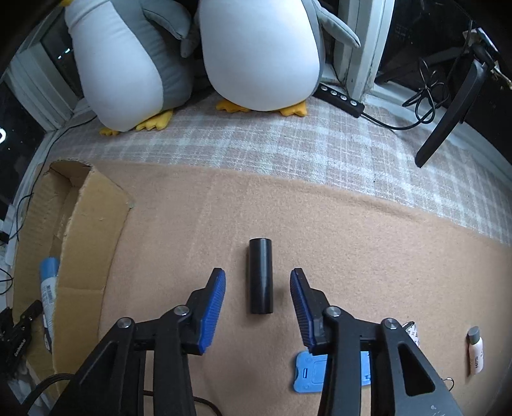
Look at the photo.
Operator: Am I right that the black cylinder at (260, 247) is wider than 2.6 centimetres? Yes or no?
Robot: no
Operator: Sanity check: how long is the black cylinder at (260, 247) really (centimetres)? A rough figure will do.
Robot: about 5 centimetres
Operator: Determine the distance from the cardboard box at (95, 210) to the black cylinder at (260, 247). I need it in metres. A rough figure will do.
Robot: about 0.14 metres
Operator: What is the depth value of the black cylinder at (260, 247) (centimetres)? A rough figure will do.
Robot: about 13 centimetres
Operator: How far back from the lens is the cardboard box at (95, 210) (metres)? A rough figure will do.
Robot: about 0.12 metres
